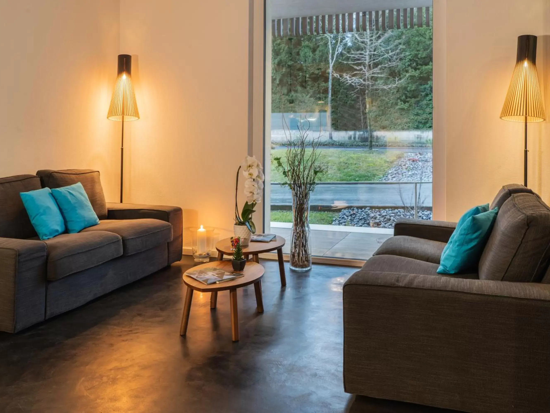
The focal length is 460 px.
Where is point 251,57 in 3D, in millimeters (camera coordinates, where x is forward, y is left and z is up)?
(4593, 235, 1486)

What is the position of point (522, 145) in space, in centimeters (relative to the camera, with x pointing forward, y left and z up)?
(385, -204, 51)

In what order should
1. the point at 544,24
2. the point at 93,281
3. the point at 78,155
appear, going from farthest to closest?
the point at 78,155 > the point at 544,24 > the point at 93,281

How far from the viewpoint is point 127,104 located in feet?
15.2

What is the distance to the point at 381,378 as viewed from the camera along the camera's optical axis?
1.87 metres

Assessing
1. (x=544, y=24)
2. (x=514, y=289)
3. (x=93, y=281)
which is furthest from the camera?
(x=544, y=24)

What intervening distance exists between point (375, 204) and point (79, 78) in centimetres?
310

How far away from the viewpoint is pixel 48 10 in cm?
401

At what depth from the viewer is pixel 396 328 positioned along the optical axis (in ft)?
6.00

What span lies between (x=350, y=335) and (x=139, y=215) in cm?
279

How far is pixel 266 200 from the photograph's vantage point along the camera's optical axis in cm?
474

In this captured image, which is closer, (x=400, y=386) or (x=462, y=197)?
(x=400, y=386)

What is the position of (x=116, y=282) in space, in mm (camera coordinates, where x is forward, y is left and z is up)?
(3438, 1191, -572)

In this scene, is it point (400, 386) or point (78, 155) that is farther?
point (78, 155)

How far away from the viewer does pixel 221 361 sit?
7.53 ft

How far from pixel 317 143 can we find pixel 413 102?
38.0 inches

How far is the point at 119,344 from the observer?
2491 millimetres

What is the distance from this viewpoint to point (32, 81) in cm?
385

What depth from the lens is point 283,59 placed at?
4675 millimetres

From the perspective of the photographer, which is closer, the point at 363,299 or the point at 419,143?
the point at 363,299

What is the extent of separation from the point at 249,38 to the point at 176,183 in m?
1.65

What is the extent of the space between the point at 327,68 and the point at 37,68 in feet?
8.63

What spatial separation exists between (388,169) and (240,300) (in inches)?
78.5
